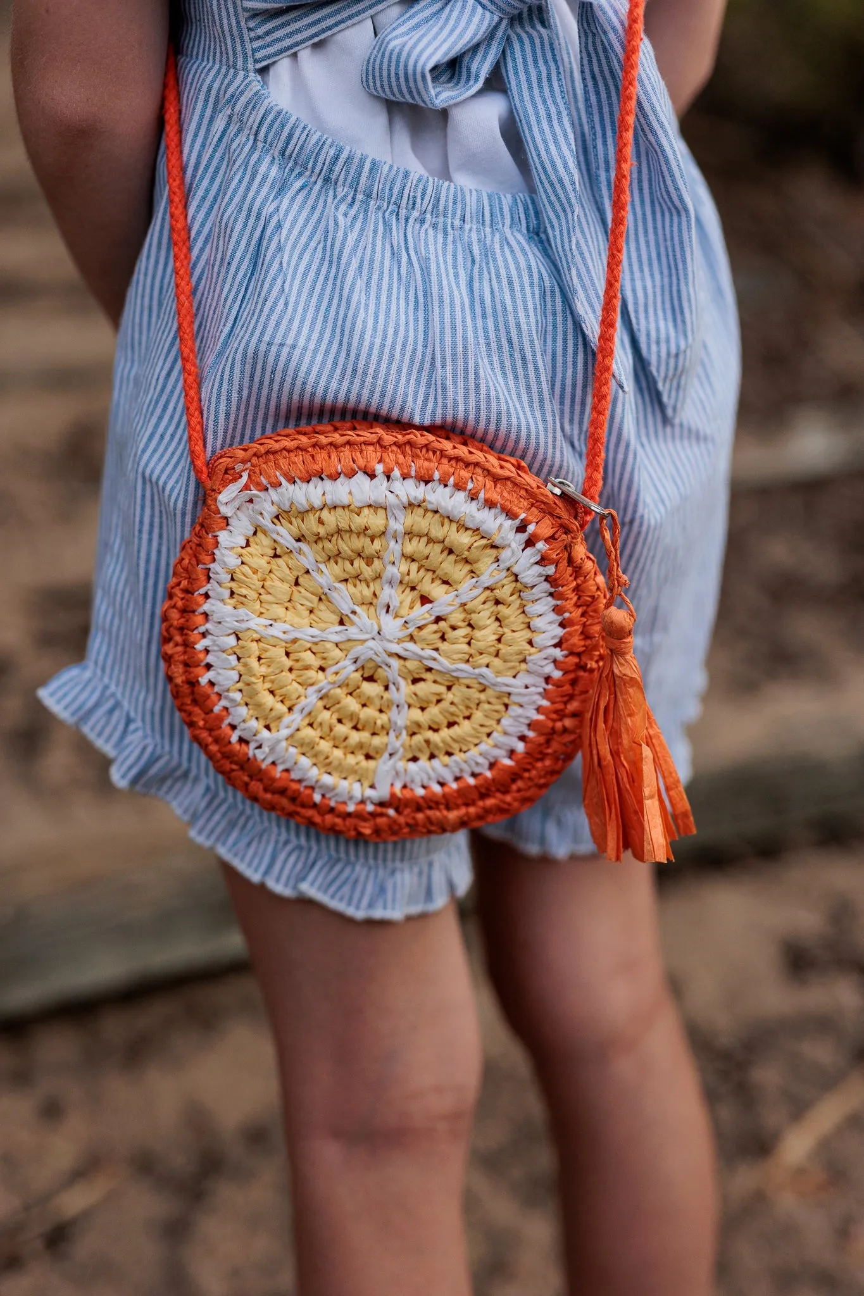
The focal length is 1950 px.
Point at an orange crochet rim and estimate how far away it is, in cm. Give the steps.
Location: (423, 468)
Endpoints: (201, 515), (578, 729)
Apparent size = √((578 − 201)² + (729 − 515)²) = 434 px
True size ≈ 17.2 cm
Depth = focal length × true size / apparent size = 1950 × 17.2 / 434 = 77.3 cm
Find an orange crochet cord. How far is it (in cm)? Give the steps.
Location: (183, 275)
Endpoints: (171, 45), (202, 485)
Apparent size = √((202 − 171)² + (485 − 45)²) = 441 px
True size ≈ 17.3 cm
Depth = focal length × true size / apparent size = 1950 × 17.3 / 441 = 76.5 cm
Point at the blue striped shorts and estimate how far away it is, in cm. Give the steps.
Location: (409, 355)
Endpoints: (357, 912), (390, 168)
Apparent size = √((390 − 357)² + (912 − 168)²) = 745 px
True size ≈ 29.3 cm
Depth = focal length × true size / apparent size = 1950 × 29.3 / 745 = 76.7 cm
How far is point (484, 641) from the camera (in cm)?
77.5
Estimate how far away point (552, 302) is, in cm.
75.7
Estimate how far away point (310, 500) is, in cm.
75.1
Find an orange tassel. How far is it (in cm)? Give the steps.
Location: (628, 748)
Endpoints: (602, 520), (642, 859)
Apparent size = √((642 − 602)² + (859 − 520)²) = 341 px
True size ≈ 13.8 cm
Depth = focal length × true size / apparent size = 1950 × 13.8 / 341 = 78.9 cm
